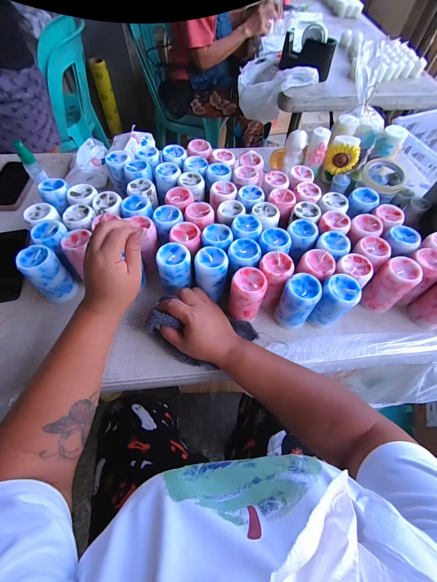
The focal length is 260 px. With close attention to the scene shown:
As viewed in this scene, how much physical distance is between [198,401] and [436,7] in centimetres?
276.9

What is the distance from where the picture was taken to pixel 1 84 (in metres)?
0.726

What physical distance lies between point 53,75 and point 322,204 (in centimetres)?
121.7

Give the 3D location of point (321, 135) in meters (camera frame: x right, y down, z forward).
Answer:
(0.222, -0.335, 0.557)

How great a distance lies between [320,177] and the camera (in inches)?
25.89

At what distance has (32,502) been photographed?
0.218 meters

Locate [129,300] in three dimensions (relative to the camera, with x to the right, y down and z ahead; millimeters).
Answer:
(-114, 12, 333)

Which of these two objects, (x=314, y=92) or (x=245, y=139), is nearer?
(x=314, y=92)

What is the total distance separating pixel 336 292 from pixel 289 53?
103.1 cm

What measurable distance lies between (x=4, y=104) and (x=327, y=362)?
1088 millimetres

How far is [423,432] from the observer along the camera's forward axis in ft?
1.931

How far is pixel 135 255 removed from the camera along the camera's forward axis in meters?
0.325

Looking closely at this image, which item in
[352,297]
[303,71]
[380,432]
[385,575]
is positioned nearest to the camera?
[385,575]

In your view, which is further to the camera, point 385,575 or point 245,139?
point 245,139

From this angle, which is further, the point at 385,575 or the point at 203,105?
the point at 203,105

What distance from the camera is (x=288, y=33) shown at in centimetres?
89.3

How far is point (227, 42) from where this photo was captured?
1.102m

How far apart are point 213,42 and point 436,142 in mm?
996

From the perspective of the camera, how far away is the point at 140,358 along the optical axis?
1.310 ft

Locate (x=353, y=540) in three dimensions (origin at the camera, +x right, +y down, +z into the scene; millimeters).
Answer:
(68, 126, 131)

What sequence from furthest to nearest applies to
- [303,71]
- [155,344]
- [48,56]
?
[48,56] → [303,71] → [155,344]

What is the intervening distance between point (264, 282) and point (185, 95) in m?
1.300

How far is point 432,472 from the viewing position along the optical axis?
23.8 centimetres
